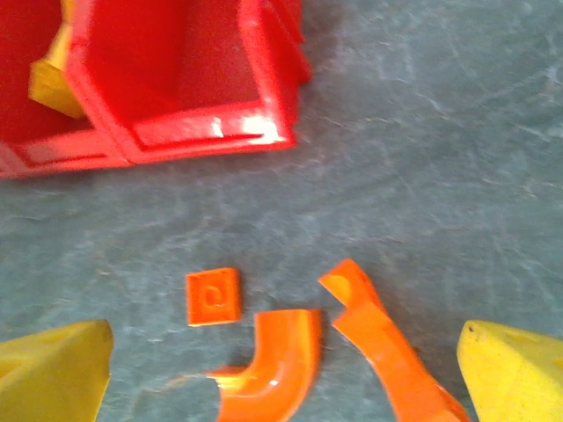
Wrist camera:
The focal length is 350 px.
The square orange brick sideways from the fingers: how far?

Left: 4.5 cm.

How far away along the pointing direction is the square orange brick from the gripper fingertips?

10.0 cm.

Is the separation between the curved orange lego at (266, 390) and the tool tip below 20 cm?

Yes.

